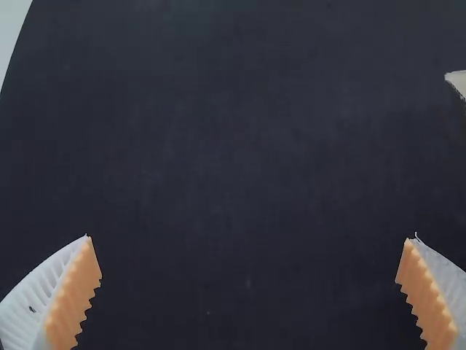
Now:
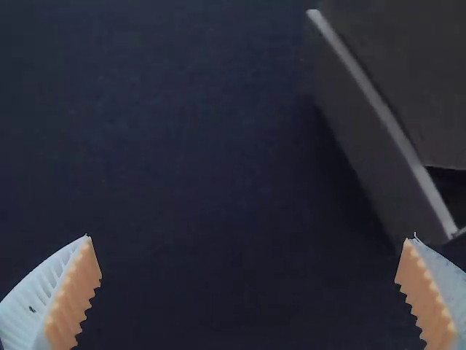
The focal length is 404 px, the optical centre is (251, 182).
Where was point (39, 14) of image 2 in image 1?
[142, 143]
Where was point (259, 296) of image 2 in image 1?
out of view
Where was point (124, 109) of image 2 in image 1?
[248, 320]
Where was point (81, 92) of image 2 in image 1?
[198, 282]
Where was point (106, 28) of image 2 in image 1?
[231, 207]
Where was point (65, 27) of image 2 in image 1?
[178, 181]
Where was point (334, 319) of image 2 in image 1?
out of view
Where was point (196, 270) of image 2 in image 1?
out of view
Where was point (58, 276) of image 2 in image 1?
on the gripper
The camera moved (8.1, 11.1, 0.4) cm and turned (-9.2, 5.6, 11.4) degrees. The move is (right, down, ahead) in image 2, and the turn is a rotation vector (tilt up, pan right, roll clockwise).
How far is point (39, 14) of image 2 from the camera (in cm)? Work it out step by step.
In image 1: (142, 143)
Lens distortion: too large to triangulate
Estimated depth ≈ 33.3 cm
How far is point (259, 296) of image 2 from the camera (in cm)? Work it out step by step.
In image 1: out of view, so can't triangulate
Estimated depth ≈ 23.8 cm
